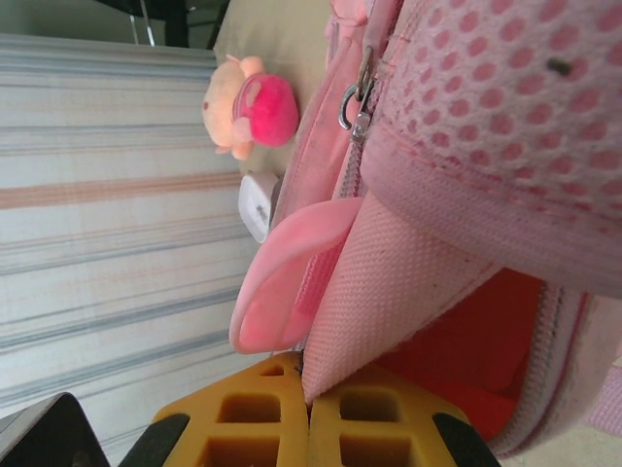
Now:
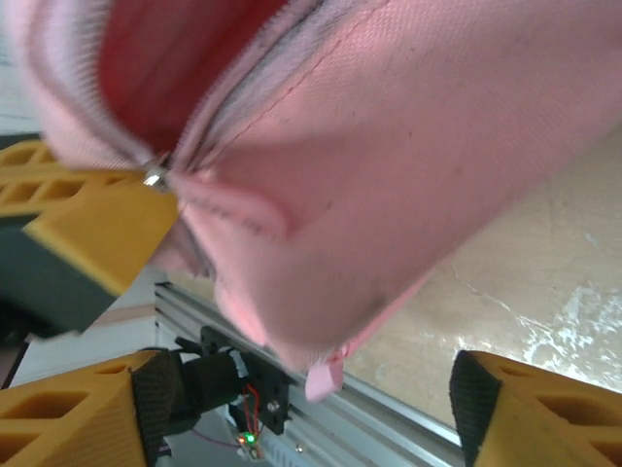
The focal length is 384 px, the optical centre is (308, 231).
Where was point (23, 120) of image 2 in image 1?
[147, 296]
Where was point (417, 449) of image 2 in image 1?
out of view
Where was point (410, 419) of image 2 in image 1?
out of view
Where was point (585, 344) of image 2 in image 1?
out of view
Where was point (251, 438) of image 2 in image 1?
out of view
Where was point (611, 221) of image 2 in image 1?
out of view
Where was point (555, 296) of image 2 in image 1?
out of view
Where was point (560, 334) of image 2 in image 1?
out of view
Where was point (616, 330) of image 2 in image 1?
out of view
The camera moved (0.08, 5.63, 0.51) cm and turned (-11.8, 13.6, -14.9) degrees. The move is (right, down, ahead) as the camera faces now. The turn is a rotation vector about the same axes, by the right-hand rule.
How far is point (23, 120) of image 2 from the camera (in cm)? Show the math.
Match in image 1: (147, 296)
Lens distortion: small
Without the rotation = (147, 296) rotated by (11.8, -13.6, 14.9) degrees = (24, 158)
Parallax in y = 158 - 120 = 38 px
Pixels from centre = 158 - 231 = -73 px
Depth = (focal length * move down - pixels from centre * move ahead) / parallax = (384 * 5.63 - (-73) * 0.51) / 38 = (2161.92 - (-37.23)) / 38 = 2199.15 / 38 = 57.9 cm
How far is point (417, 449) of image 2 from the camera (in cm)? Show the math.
Match in image 1: out of view, so can't triangulate
Depth ≈ 29.0 cm
